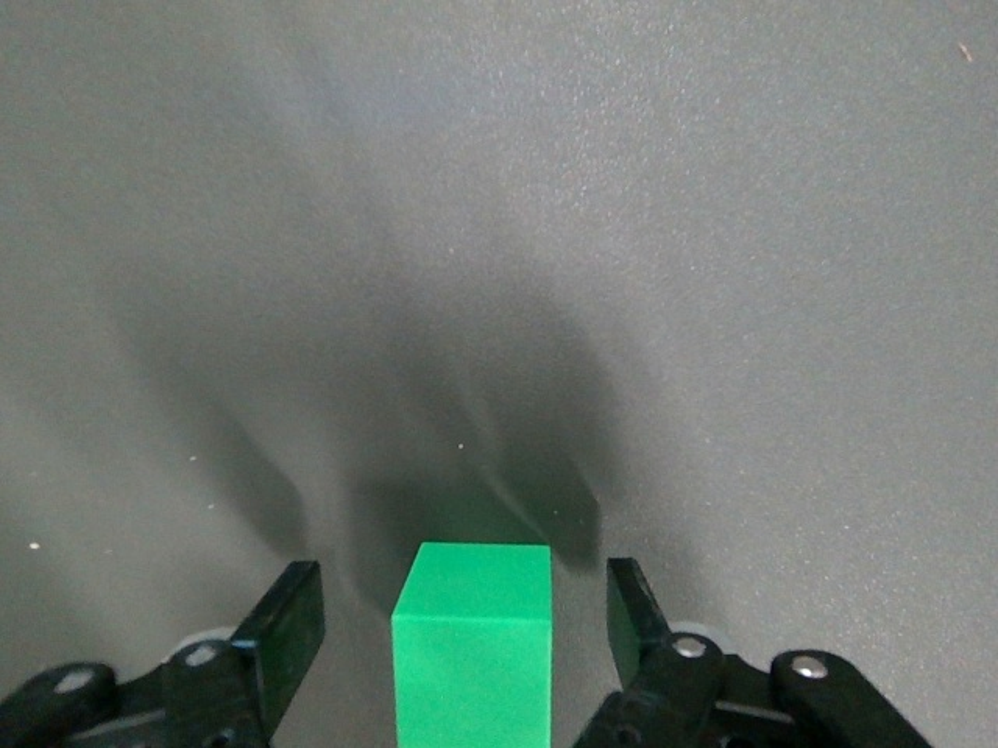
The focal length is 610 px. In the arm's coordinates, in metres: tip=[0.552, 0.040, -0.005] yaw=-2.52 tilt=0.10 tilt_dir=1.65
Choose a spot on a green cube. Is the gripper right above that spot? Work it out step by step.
Green cube: pixel (473, 611)
Spot straight below the gripper: (465, 609)
Offset right in the image ≈ 0.005 m
Offset up in the image ≈ 0.020 m
Image right, in the arm's axes = (cos(yaw), sin(yaw)) = (cos(-2.52), sin(-2.52)) = (-0.813, -0.582)
Image up, in the arm's axes = (-sin(yaw), cos(yaw)) = (0.582, -0.813)
Move = offset right × image right + offset up × image up = 0.005 × (-0.813, -0.582) + 0.020 × (0.582, -0.813) = (0.008, -0.019) m
Goal = tip + move = (0.552, 0.040) + (0.008, -0.019) = (0.560, 0.021) m
Length of the move = √(0.008² + (-0.019)²) = 0.021 m
Lined up (within 0.02 m)? 0.021 ≥ 0.02, so no
